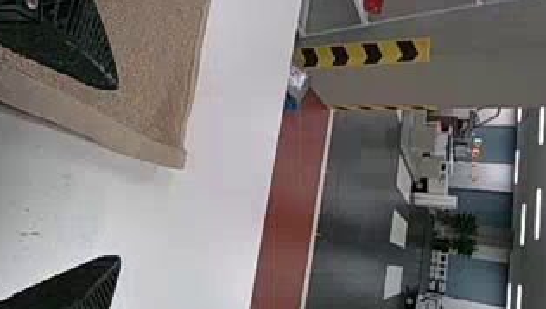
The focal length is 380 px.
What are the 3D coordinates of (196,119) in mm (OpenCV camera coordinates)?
(-67, -30, 325)

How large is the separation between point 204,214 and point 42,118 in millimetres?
166

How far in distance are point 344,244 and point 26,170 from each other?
3810 millimetres

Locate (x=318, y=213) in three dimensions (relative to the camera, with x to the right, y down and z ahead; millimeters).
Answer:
(370, 481, 3057)

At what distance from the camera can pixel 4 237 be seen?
0.627 feet

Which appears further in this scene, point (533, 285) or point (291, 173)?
point (533, 285)

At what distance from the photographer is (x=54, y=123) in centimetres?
21.5

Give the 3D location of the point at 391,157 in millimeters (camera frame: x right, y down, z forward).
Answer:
(1810, 58, 5806)

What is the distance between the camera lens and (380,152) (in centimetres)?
508.6

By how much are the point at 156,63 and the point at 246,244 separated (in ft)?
0.700

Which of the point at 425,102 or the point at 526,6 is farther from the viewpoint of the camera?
the point at 425,102

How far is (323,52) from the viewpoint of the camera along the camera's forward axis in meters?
2.270

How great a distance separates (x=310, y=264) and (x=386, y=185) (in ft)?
9.642

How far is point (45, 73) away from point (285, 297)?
8.532 ft

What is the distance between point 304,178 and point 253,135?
2.376 metres

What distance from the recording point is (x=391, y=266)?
249.69 inches

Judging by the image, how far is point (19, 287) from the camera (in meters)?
0.198

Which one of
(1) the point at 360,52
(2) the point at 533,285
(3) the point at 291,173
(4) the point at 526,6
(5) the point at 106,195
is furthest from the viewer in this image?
(2) the point at 533,285

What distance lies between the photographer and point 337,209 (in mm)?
3505

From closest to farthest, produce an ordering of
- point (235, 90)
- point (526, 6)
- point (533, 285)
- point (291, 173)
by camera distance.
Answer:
point (235, 90) < point (526, 6) < point (291, 173) < point (533, 285)

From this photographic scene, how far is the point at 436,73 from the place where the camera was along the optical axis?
85.77 inches

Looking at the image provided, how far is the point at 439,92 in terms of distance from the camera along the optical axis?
2391 millimetres

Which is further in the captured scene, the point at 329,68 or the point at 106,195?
the point at 329,68
